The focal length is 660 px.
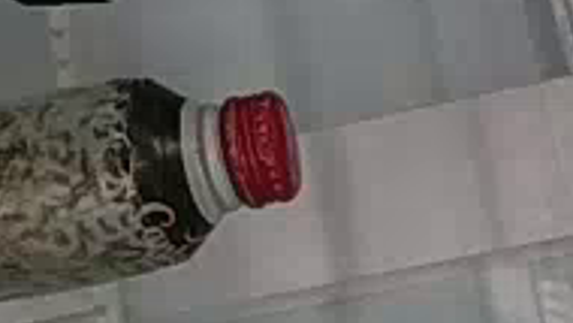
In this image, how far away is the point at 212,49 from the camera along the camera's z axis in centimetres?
38.7

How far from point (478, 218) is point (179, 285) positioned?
16.7 centimetres

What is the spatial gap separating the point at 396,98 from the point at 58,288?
0.21 m

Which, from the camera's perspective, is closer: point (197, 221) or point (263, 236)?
point (197, 221)

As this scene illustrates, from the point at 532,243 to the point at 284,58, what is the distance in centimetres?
17.1

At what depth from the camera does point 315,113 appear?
37.3 cm

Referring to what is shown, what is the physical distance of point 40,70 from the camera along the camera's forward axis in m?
0.36

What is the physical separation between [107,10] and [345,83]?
0.15 metres

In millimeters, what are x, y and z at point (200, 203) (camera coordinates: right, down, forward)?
(-26, 13, 209)

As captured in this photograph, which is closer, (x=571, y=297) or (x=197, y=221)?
(x=197, y=221)

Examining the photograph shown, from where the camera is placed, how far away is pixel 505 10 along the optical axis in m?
0.36

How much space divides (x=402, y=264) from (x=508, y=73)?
121 millimetres

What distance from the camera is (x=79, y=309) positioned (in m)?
0.34

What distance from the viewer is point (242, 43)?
0.39m

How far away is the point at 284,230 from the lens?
1.175ft

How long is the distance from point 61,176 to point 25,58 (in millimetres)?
172

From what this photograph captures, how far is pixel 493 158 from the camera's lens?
339 mm

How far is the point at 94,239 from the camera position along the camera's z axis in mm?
206

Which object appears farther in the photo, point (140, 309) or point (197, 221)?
point (140, 309)

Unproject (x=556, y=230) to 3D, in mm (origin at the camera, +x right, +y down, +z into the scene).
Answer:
(141, 36, 328)

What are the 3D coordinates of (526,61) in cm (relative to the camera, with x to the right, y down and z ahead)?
(13.4, -5.6, 35.5)
